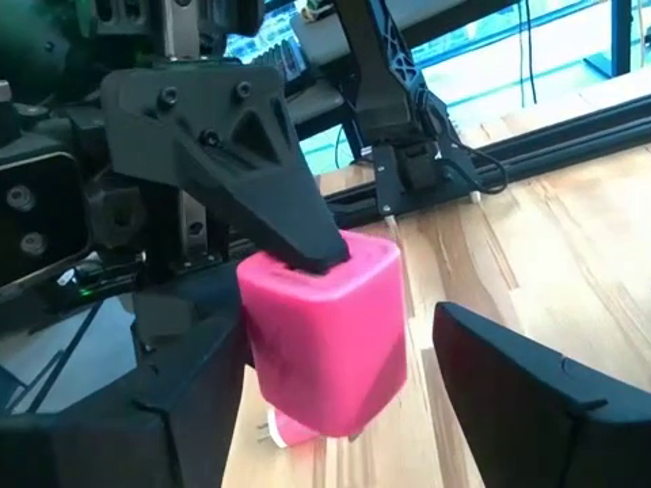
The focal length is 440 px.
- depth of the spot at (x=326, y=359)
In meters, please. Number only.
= 0.094
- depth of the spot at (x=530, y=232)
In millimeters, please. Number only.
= 470
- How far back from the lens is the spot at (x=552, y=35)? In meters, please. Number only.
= 2.915
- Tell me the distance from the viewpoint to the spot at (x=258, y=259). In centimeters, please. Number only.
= 11.0
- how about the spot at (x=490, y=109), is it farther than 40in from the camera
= Yes
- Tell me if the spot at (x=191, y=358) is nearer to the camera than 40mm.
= No
